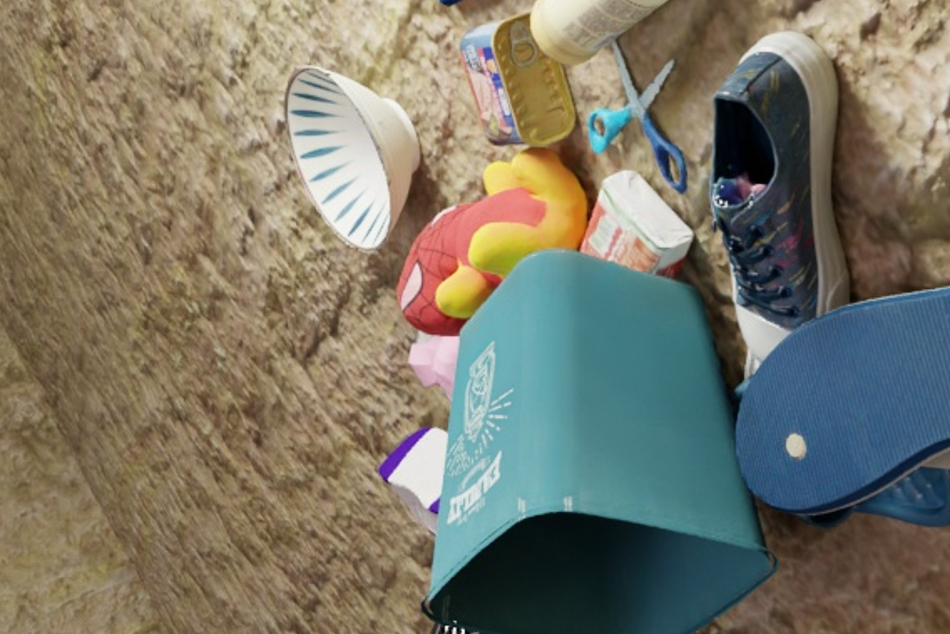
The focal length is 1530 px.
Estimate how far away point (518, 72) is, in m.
1.141
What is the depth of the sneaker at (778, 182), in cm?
96.6
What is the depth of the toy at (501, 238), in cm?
124.1
